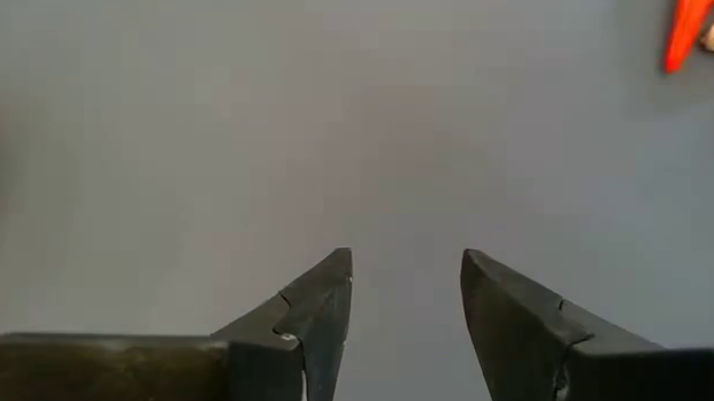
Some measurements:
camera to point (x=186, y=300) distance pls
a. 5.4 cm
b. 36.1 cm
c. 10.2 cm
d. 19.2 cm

d

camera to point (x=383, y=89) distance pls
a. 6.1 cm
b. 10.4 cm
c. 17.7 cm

c

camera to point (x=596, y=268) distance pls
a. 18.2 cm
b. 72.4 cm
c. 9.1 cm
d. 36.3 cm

a

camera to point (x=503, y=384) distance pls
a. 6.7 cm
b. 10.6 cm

a

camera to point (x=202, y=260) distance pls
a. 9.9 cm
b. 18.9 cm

b

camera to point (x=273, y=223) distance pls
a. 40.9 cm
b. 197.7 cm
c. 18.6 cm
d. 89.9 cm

c

